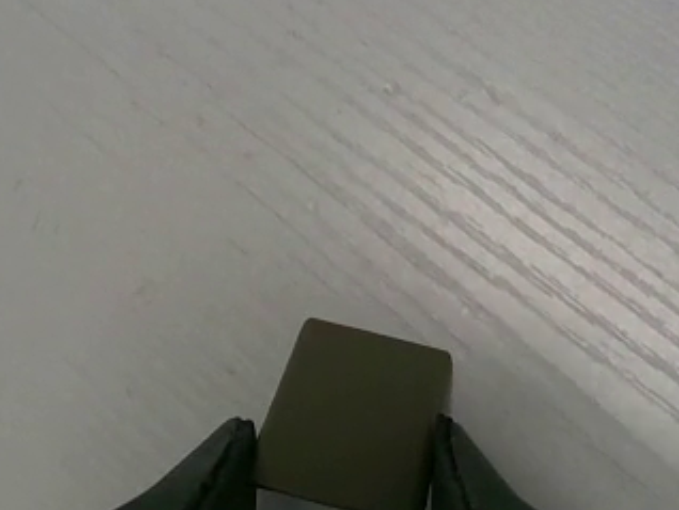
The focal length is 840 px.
Depth of the surface at x=156, y=301 from the viewer?
A. 17.0 cm
B. 10.5 cm
C. 27.4 cm
D. 6.5 cm
A.
Which lies at a shorter distance from the camera: the surface at x=564, y=457 or the surface at x=114, y=205?
A. the surface at x=114, y=205
B. the surface at x=564, y=457
B.
Distance of the surface at x=22, y=508 from the lens?
A. 81.8 cm
B. 28.6 cm
C. 16.9 cm
D. 48.4 cm
C.
What depth does the camera see the surface at x=609, y=365 at?
A. 10.4 cm
B. 15.0 cm
B.
